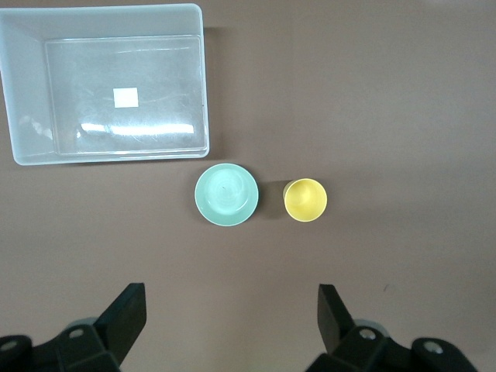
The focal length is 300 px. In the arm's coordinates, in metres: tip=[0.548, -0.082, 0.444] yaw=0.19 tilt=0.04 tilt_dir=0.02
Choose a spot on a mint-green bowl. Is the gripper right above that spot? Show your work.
Mint-green bowl: at (226, 194)
Spot straight below the gripper: (237, 199)
Offset right in the image ≈ -0.020 m
Offset up in the image ≈ 0.010 m
Image right, in the arm's axes = (cos(yaw), sin(yaw)) = (cos(0.19), sin(0.19)) = (0.982, 0.189)
Image up, in the arm's axes = (-sin(yaw), cos(yaw)) = (-0.189, 0.982)
Move = offset right × image right + offset up × image up = -0.020 × (0.982, 0.189) + 0.010 × (-0.189, 0.982) = (-0.022, 0.006) m
Goal = tip + move = (0.548, -0.082) + (-0.022, 0.006) = (0.526, -0.076) m
Length of the move = √((-0.022)² + 0.006²) = 0.023 m
Lined up (within 0.02 m)? 0.023 ≥ 0.02, so no
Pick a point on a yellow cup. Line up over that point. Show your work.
Yellow cup: at (305, 199)
Spot straight below the gripper: (237, 199)
Offset right in the image ≈ 0.131 m
Offset up in the image ≈ 0.002 m
Image right, in the arm's axes = (cos(yaw), sin(yaw)) = (cos(0.19), sin(0.19)) = (0.982, 0.189)
Image up, in the arm's axes = (-sin(yaw), cos(yaw)) = (-0.189, 0.982)
Move = offset right × image right + offset up × image up = 0.131 × (0.982, 0.189) + 0.002 × (-0.189, 0.982) = (0.128, 0.027) m
Goal = tip + move = (0.548, -0.082) + (0.128, 0.027) = (0.676, -0.055) m
Length of the move = √(0.128² + 0.027²) = 0.131 m
Lined up already (within 0.02 m)? 0.131 ≥ 0.02, so no
